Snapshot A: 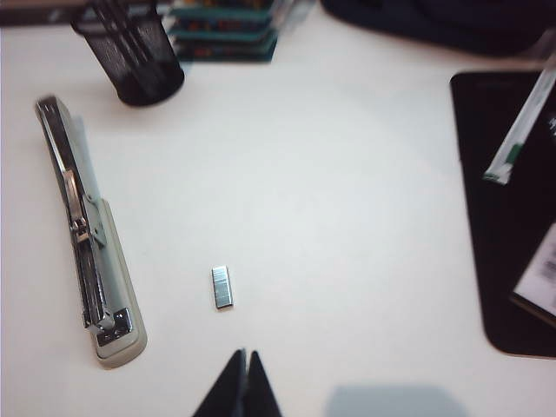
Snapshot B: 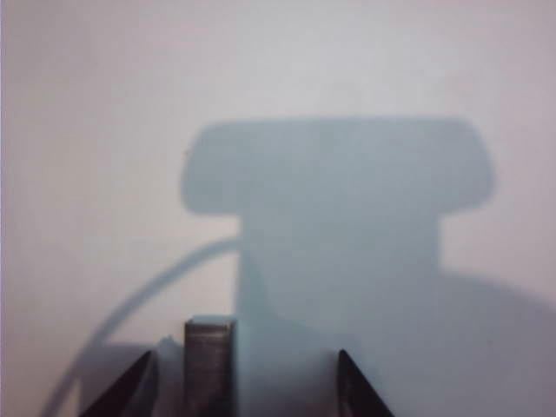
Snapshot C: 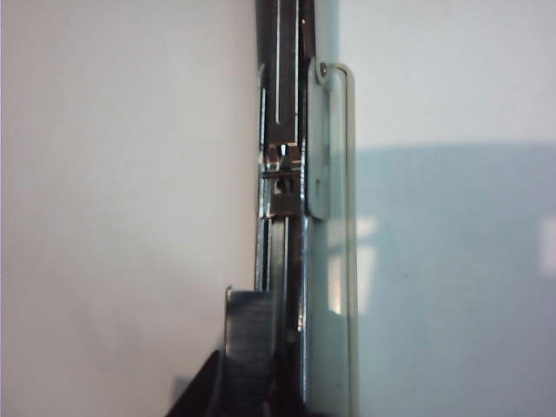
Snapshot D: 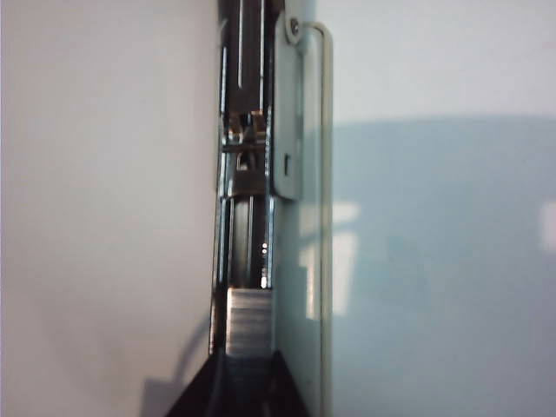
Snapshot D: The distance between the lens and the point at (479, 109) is one hundred eighteen millimetres.
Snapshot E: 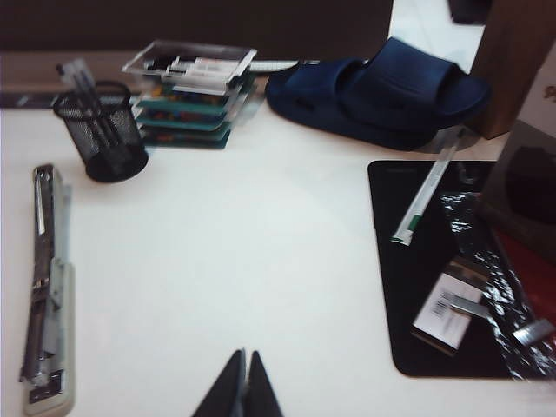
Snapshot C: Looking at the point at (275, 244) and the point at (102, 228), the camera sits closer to the point at (275, 244).
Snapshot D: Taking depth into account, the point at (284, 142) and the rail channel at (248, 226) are twenty-six millimetres apart.
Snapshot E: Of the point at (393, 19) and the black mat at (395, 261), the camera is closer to the black mat at (395, 261).
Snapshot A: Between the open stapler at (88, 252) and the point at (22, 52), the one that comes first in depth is the open stapler at (88, 252).
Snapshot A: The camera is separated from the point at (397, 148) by three hundred seventy-six millimetres.
